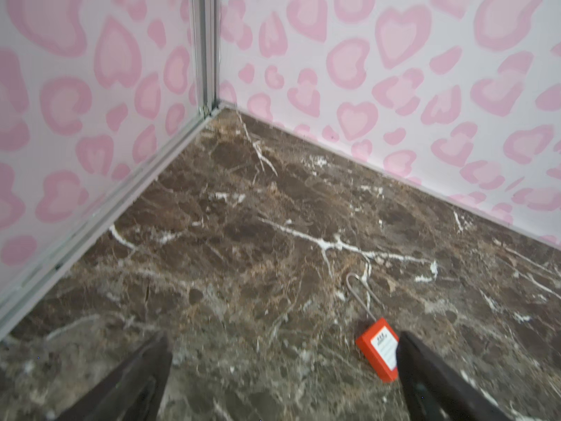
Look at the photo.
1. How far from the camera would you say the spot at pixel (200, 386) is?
Approximately 219 millimeters.
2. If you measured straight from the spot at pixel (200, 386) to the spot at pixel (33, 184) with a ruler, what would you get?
It's about 266 millimeters.
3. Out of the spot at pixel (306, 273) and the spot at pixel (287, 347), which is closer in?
That would be the spot at pixel (287, 347).
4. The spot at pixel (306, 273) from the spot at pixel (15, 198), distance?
Around 326 millimeters, point to point.
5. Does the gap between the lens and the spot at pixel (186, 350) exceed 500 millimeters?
Nope.
